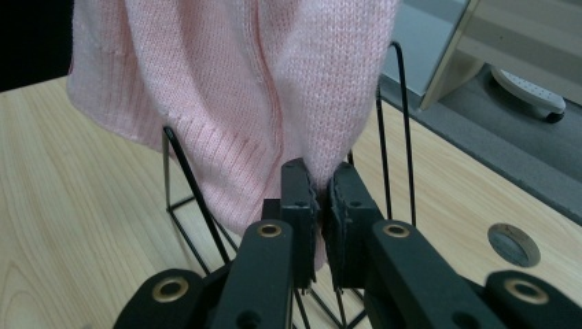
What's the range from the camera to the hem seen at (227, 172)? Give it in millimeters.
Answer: 146mm from the camera.
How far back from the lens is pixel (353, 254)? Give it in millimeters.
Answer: Looks like 77mm.
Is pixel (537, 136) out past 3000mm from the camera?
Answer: no
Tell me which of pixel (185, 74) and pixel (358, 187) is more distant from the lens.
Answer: Probably pixel (185, 74).
